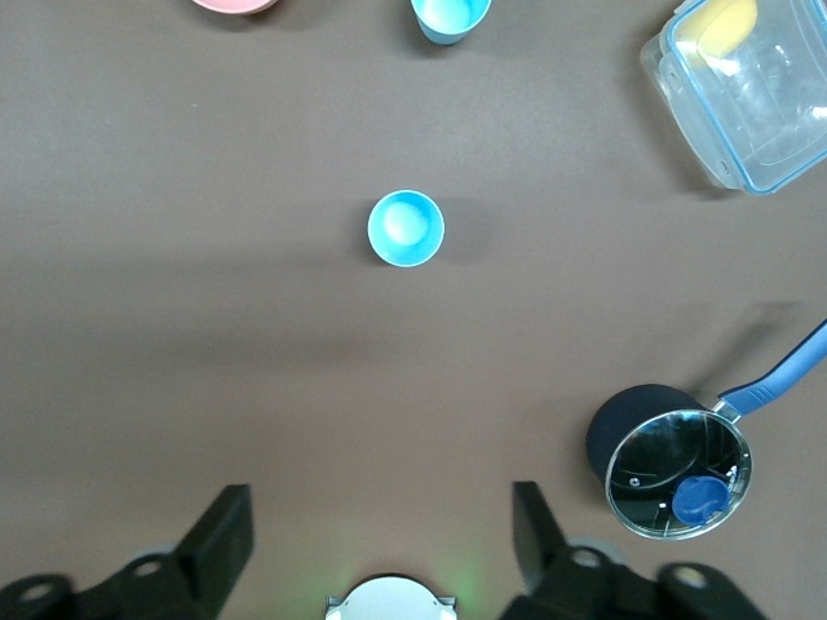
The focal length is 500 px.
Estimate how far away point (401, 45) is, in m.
0.534
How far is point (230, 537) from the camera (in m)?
0.134
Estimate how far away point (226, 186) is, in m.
0.572
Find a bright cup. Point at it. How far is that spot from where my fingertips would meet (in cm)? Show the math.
Where the fingertips would meet: at (383, 493), depth ≈ 16.4 cm
Bright cup: at (406, 225), depth ≈ 57.2 cm
Ahead = object depth - fingertip depth = 57.2 - 16.4 = 40.8 cm
Right of the fingertips ≈ -0.1 cm
Down from the fingertips ≈ -15.9 cm
Distance = √(ahead² + right² + down²) = √(40.8² + (-0.1)² + (-15.9)²) = 43.8 cm
